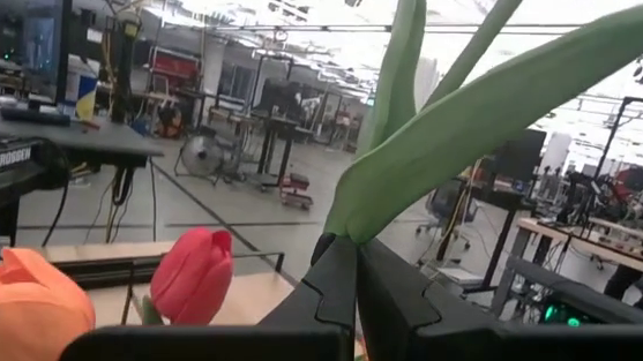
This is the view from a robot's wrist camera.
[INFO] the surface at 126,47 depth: 140.4 centimeters
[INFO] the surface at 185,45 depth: 461.6 centimeters
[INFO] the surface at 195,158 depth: 482.6 centimeters
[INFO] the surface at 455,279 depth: 315.1 centimeters
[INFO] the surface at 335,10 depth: 480.3 centimeters
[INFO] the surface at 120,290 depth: 64.8 centimeters
